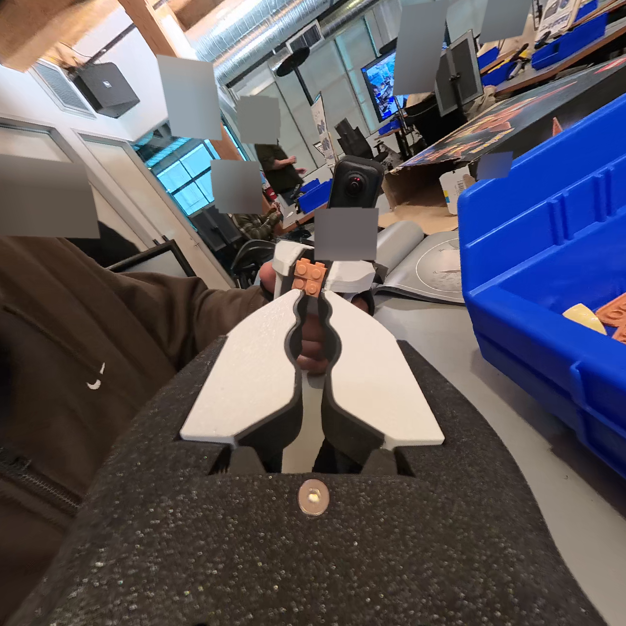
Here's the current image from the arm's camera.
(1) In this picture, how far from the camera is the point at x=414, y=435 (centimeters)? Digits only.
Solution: 6.5
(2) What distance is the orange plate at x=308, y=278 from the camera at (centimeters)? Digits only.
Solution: 14.0
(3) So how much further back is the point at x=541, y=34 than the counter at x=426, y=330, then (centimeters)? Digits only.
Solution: 164.5
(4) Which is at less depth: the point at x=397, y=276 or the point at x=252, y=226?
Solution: point at x=397, y=276
